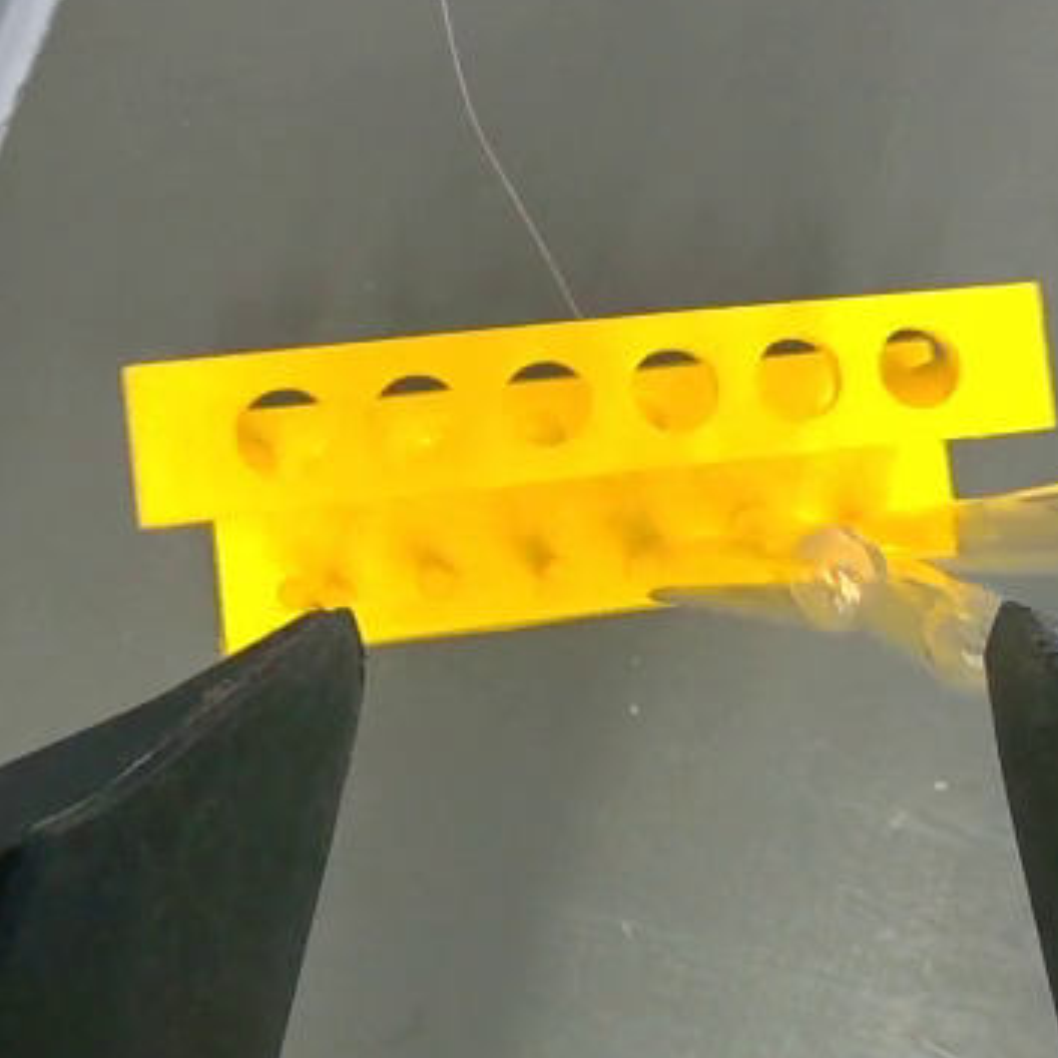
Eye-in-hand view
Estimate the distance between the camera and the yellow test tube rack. 28.7cm
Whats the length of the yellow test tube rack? 22.6cm
